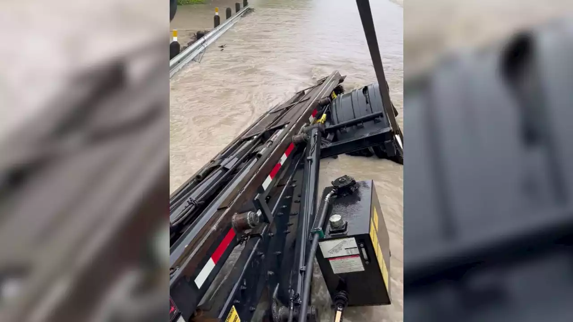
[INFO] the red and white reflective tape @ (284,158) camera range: 12.7 ft
